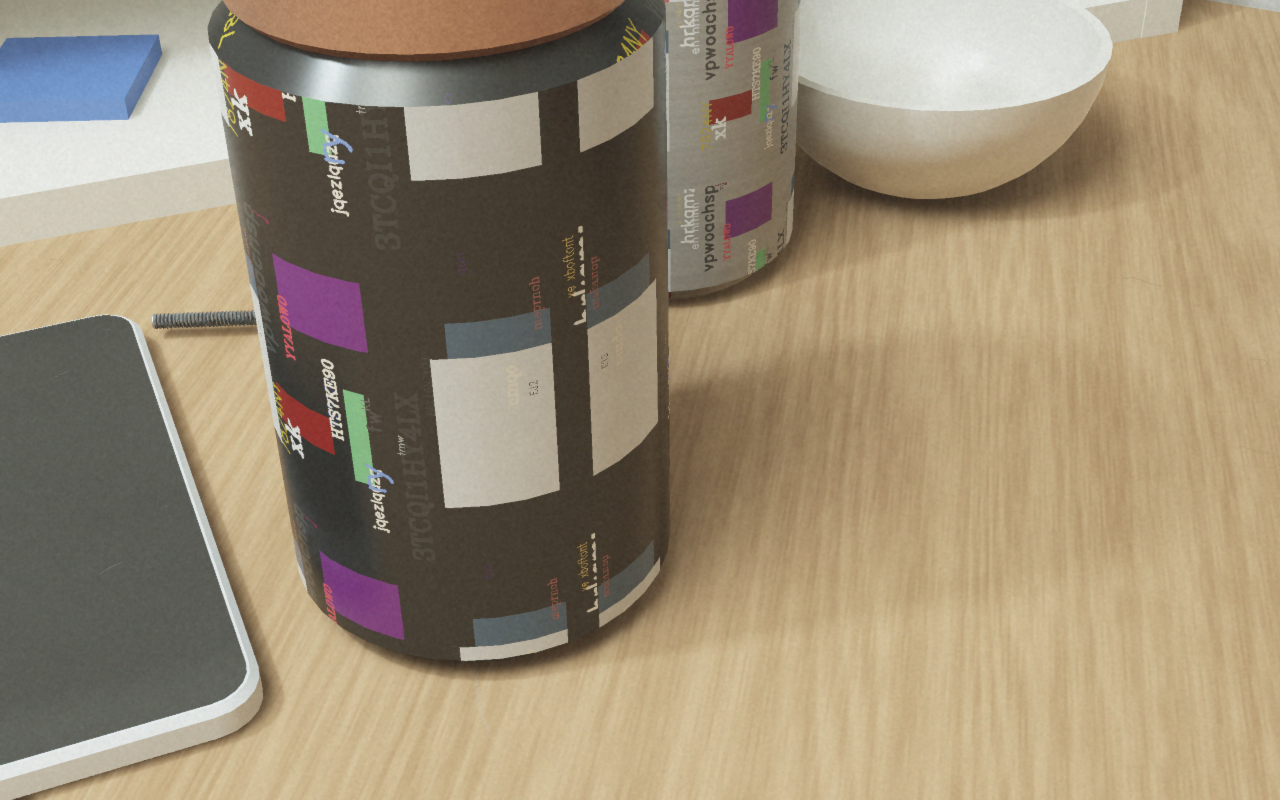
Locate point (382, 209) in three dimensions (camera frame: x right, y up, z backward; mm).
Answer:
(-40, 29, -264)

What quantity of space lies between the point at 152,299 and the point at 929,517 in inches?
8.11

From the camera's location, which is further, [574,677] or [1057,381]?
[1057,381]

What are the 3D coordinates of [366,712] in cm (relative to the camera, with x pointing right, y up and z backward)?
(-5.0, -5.7, -31.5)

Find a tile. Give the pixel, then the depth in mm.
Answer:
(75,77), 500 mm

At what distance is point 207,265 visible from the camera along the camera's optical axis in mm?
450

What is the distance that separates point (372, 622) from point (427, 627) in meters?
0.012

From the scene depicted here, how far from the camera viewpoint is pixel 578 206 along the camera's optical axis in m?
0.273

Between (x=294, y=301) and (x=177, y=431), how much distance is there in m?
0.118

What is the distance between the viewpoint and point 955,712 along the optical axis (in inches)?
12.31

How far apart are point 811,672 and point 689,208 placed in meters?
0.133

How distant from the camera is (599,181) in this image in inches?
10.77

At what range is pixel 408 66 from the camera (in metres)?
0.255

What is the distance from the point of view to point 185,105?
1.637 feet

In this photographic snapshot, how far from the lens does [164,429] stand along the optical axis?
376mm

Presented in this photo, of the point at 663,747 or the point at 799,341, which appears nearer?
the point at 663,747

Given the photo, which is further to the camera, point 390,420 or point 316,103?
point 390,420

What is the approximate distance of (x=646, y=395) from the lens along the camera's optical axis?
0.308 meters
